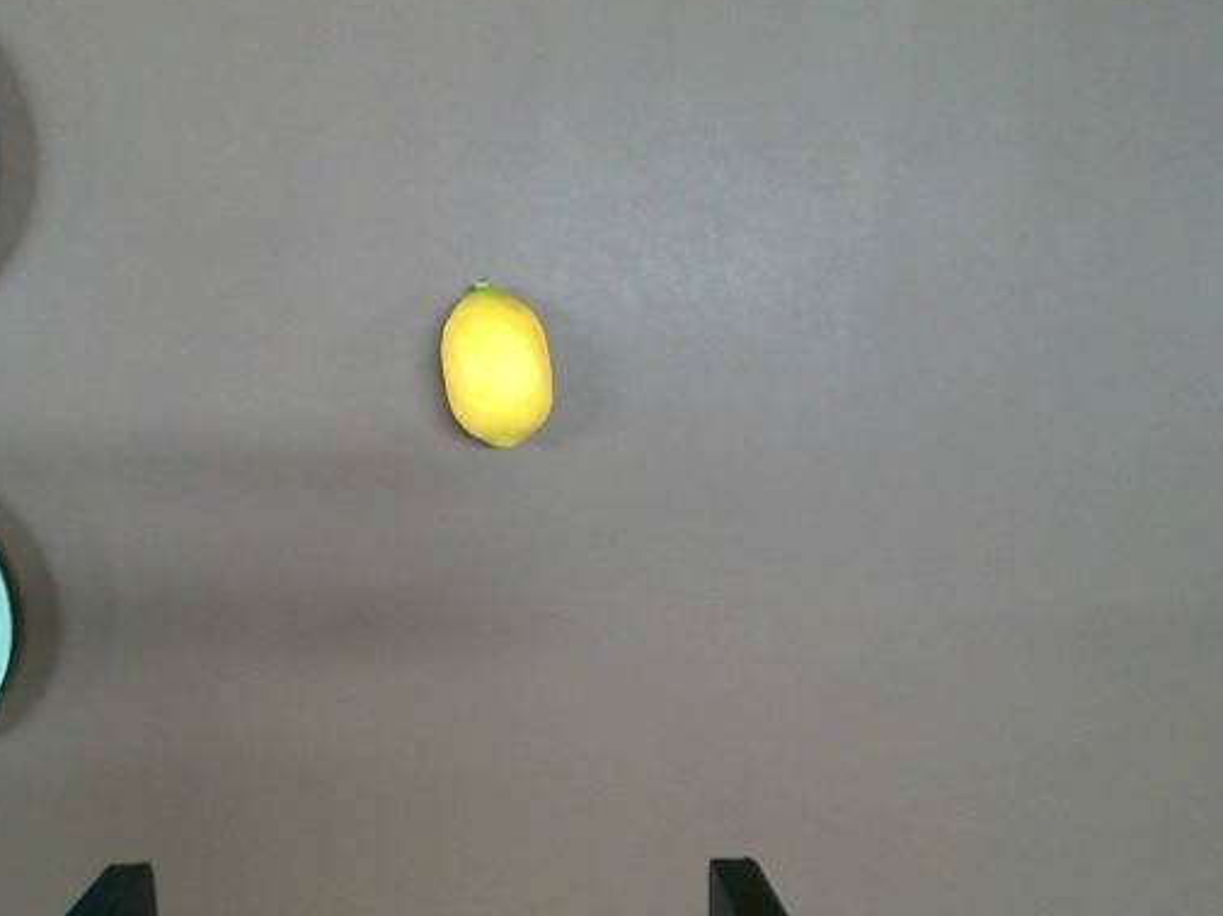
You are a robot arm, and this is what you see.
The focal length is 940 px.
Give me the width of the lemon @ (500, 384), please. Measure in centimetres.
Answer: About 5.8 cm.
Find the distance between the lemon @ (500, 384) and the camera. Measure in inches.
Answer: About 19.6 in.
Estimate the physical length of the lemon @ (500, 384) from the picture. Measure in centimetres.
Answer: About 9.1 cm.
